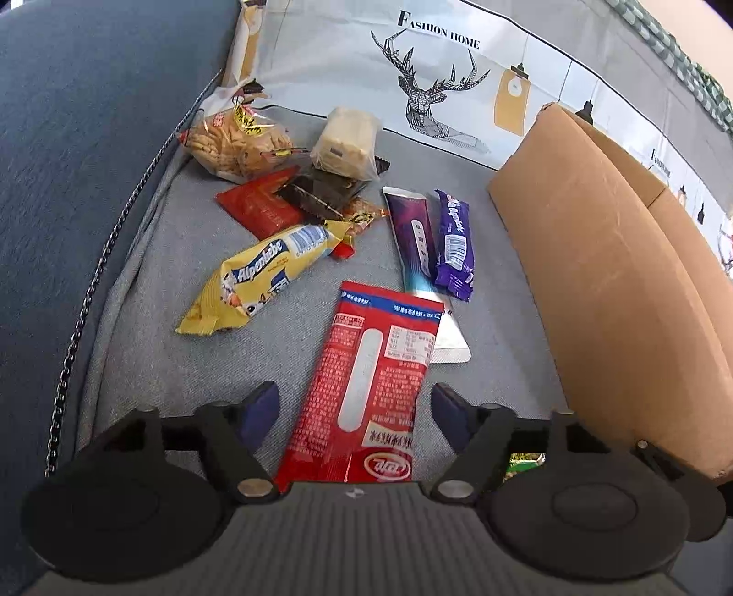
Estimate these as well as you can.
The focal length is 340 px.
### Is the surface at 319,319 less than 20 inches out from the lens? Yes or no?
yes

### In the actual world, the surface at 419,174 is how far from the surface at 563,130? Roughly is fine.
6 inches

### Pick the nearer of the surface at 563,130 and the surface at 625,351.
the surface at 625,351

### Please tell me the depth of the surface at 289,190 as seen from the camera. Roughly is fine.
9 inches

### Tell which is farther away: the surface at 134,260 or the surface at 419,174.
the surface at 419,174

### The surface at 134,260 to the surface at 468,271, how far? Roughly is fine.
9 inches

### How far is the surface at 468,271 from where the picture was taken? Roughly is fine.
10 inches

